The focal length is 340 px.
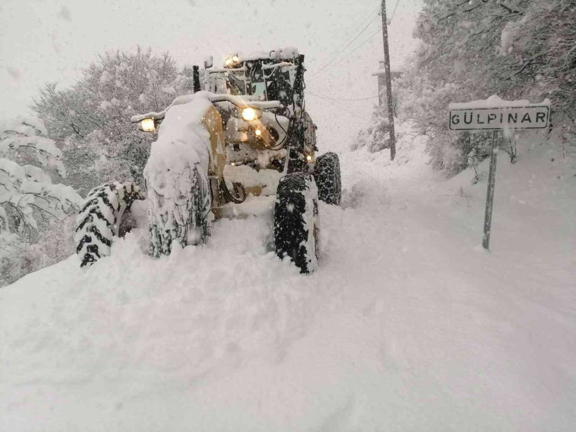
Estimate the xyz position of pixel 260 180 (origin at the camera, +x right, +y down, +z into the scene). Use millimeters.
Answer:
(-384, -484, 4758)

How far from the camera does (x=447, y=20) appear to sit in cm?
611

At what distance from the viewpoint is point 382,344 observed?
2.47 m

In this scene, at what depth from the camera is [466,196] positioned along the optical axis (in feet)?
22.7

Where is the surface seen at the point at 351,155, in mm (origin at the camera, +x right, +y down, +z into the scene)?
(4886, -4657, 26562)

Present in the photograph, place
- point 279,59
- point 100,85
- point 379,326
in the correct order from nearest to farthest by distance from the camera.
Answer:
point 379,326, point 279,59, point 100,85

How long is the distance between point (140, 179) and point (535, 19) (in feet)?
42.8

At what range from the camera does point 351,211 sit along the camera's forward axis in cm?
642

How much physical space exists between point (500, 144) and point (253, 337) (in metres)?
7.51

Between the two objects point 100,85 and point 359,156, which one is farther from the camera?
point 359,156

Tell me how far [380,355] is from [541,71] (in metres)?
4.87

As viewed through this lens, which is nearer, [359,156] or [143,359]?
[143,359]

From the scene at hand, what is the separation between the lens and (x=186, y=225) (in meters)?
2.98

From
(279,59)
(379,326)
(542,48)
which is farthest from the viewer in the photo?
(279,59)

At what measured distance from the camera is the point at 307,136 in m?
6.91

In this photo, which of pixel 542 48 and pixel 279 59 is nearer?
pixel 542 48

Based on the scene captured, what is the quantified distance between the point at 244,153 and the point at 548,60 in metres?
4.53

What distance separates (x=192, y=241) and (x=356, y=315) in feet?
5.07

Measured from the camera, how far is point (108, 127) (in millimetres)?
13977

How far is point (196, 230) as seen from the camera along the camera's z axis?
9.96ft

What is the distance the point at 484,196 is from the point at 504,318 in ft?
15.4

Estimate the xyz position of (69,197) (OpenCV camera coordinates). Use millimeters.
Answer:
(-4002, -336, 6320)

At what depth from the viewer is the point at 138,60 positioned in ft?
49.5
